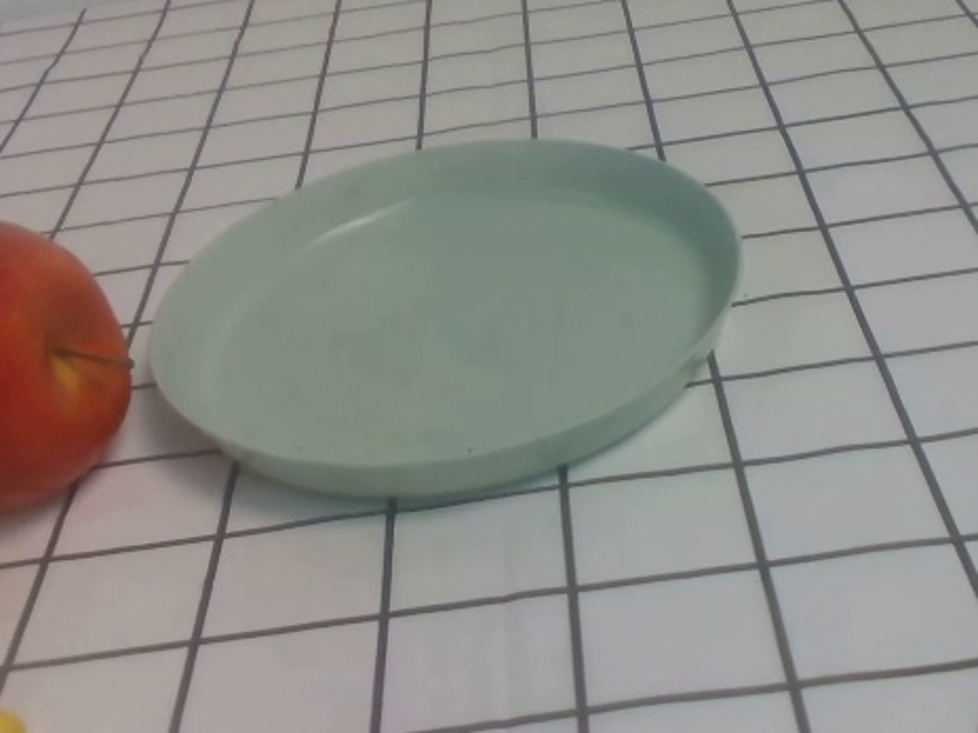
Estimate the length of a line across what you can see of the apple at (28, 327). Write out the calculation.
Real span ≈ 7.8 cm
Opposite edges: (28, 230), (28, 504)
Span in the image = 504 − 230 = 274 px
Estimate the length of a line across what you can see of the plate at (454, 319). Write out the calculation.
Real span ≈ 18.6 cm
Opposite edges: (156, 377), (740, 265)
Span in the image = √((740 − 156)² + (377 − 265)²) = 595 px
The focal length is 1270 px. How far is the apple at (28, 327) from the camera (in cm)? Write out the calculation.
Depth = focal length × real span ÷ span in the image = 1270 × 7.8 ÷ 274 = 36.2 cm
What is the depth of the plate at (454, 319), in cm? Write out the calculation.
Depth = focal length × real span ÷ span in the image = 1270 × 18.6 ÷ 595 = 39.7 cm
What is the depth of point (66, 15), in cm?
68.4
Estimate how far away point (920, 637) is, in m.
0.31
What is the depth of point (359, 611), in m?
0.34
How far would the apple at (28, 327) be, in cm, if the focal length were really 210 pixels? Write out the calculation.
Depth = focal length × real span ÷ span in the image = 210 × 7.8 ÷ 274 = 6.0 cm
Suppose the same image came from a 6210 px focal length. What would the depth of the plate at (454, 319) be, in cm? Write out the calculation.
Depth = focal length × real span ÷ span in the image = 6210 × 18.6 ÷ 595 = 194.1 cm
